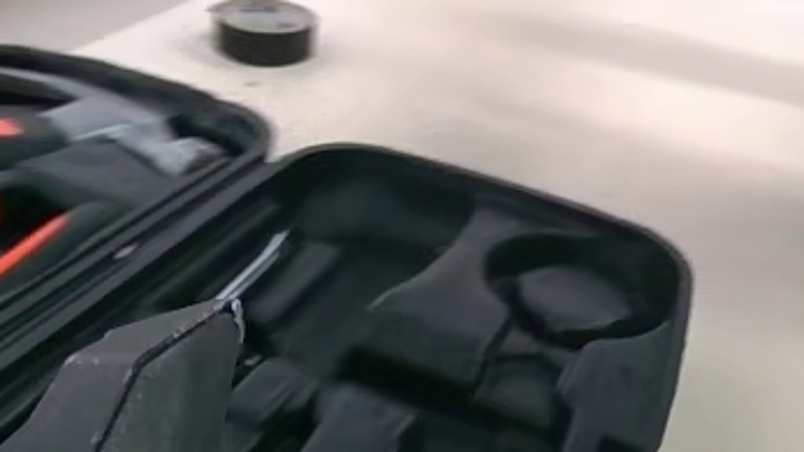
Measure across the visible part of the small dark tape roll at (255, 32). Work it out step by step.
True size ≈ 4.7 cm
Opposite edges: (216, 32), (313, 32)
Apparent size = 313 - 216 = 97 px
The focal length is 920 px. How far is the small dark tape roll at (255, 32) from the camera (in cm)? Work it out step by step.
Distance = focal length * true size / apparent size = 920 * 4.7 / 97 = 44.6 cm
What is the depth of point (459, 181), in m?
0.30
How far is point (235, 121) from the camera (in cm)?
32.4
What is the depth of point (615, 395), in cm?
22.1
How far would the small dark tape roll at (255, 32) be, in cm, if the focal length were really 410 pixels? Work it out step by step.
Distance = focal length * true size / apparent size = 410 * 4.7 / 97 = 19.9 cm
